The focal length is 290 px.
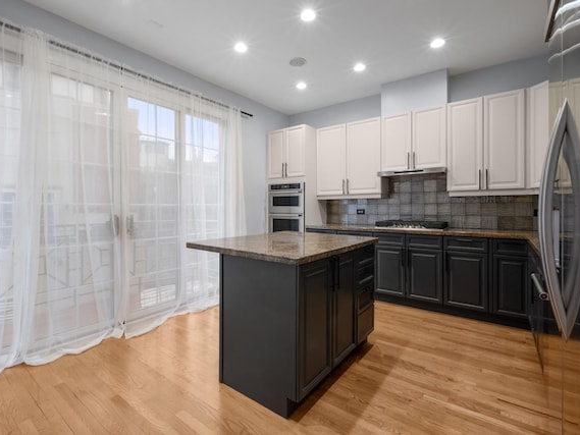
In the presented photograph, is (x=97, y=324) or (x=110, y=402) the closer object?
(x=110, y=402)

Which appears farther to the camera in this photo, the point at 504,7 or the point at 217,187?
the point at 217,187

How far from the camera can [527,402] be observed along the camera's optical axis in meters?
1.81

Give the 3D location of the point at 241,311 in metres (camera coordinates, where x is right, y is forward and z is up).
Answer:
(-0.31, 1.85, -0.59)

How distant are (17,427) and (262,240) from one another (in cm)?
170

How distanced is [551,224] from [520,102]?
2884mm

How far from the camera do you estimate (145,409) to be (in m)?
1.69

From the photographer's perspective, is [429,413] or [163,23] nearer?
[429,413]

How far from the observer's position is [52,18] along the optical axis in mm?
2358

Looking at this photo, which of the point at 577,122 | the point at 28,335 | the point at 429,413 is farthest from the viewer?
the point at 28,335

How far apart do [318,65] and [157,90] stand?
1.78 m

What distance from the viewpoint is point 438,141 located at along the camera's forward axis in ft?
11.6

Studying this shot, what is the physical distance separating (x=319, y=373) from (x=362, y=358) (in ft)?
2.11

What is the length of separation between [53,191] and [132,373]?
5.03 feet

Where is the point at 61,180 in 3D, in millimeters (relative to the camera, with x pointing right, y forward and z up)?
(-1840, 2317, 296)

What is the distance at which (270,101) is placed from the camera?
4492mm

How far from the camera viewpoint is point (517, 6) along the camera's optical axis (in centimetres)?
244

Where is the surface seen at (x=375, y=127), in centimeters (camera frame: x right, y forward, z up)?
(113, 396, 120)

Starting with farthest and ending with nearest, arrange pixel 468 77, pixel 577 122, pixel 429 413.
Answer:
pixel 468 77 → pixel 429 413 → pixel 577 122

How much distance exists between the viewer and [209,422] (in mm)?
1601

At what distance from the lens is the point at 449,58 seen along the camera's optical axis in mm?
3283

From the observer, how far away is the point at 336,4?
7.77 ft

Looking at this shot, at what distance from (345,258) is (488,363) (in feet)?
4.58
